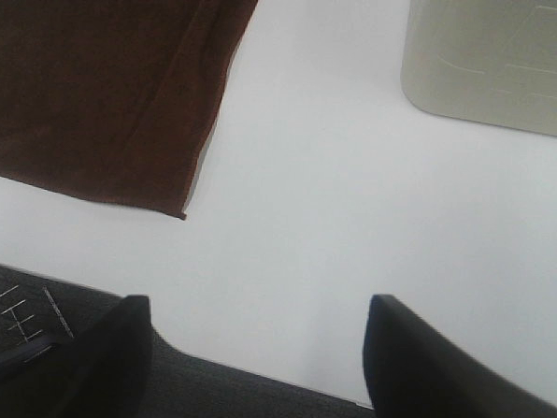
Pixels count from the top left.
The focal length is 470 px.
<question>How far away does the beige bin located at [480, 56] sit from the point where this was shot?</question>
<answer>~30.3 cm</answer>
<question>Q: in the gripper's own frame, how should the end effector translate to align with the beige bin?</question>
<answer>right by 14.7 cm; up by 5.5 cm</answer>
